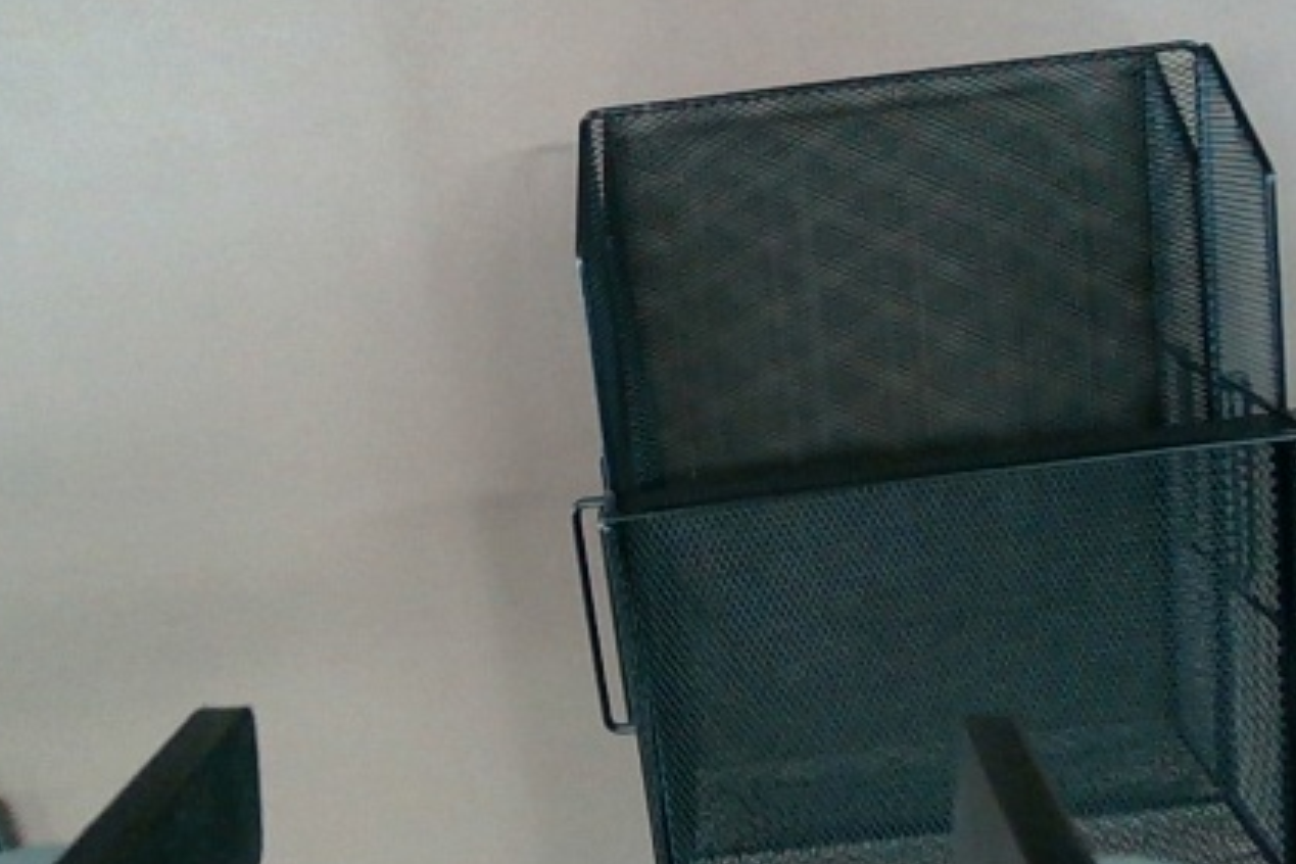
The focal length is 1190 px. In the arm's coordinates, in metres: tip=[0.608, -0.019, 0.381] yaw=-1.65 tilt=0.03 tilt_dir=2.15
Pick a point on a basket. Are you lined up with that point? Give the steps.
Basket: pixel (1027, 399)
Spot straight below the gripper: (682, 334)
Gap right in the image ≈ 0.158 m
Gap up in the image ≈ -0.032 m
Image right, in the arm's axes = (cos(yaw), sin(yaw)) = (cos(-1.65), sin(-1.65)) = (-0.079, -0.997)
Image up, in the arm's axes = (-sin(yaw), cos(yaw)) = (0.997, -0.079)
Move = gap right × image right + gap up × image up = 0.158 × (-0.079, -0.997) + (-0.032) × (0.997, -0.079) = (-0.044, -0.155) m
New position = tip + move = (0.608, -0.019) + (-0.044, -0.155) = (0.564, -0.174) m
Distance to move = √((-0.044)² + (-0.155)²) = 0.161 m
Lined up (within 0.02 m)? 0.161 ≥ 0.02, so no
